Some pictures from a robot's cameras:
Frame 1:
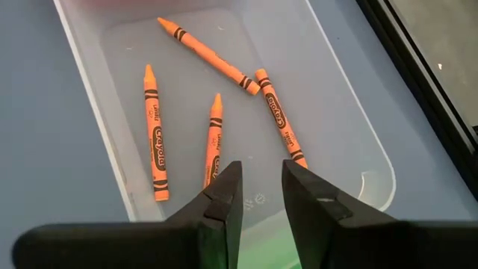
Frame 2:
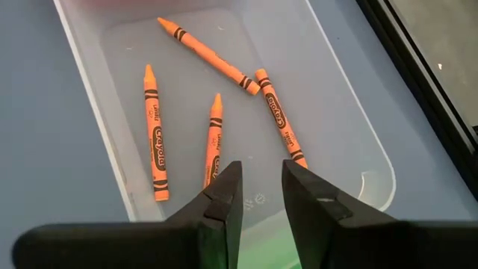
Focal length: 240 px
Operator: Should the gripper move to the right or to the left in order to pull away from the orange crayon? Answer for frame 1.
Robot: right
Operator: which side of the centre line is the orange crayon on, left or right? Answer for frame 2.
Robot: left
